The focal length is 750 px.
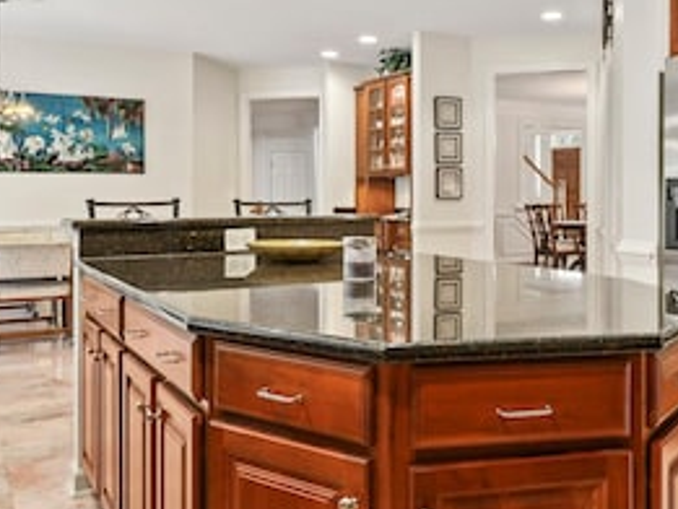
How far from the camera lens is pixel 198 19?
248 inches

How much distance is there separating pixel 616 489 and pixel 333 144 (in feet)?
23.9

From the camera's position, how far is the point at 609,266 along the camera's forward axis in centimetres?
533

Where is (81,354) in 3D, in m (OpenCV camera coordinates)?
(-0.91, 0.35, 2.88)

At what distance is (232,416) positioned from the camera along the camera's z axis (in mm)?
1496

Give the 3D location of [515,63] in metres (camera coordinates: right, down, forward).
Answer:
(1.68, -1.80, 6.81)

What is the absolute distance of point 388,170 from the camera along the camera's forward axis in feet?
24.9

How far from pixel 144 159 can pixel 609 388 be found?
7016mm

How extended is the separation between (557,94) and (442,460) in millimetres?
8169

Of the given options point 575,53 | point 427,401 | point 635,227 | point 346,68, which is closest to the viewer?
point 427,401

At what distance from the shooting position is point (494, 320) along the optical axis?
1.42m

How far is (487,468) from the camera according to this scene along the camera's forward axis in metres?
1.26

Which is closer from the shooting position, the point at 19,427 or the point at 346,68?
the point at 19,427

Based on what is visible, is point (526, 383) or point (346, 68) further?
point (346, 68)

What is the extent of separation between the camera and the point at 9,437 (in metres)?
3.68

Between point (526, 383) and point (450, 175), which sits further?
point (450, 175)

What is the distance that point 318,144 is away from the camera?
8.54 meters

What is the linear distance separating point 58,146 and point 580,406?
694 cm

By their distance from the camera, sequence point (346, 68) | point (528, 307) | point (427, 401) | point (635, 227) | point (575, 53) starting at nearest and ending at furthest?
point (427, 401) < point (528, 307) < point (635, 227) < point (575, 53) < point (346, 68)

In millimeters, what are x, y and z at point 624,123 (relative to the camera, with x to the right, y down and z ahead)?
(1469, -672, 3671)

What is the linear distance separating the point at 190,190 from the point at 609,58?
4694mm

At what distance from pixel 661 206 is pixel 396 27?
12.2ft

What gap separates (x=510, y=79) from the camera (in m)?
7.44
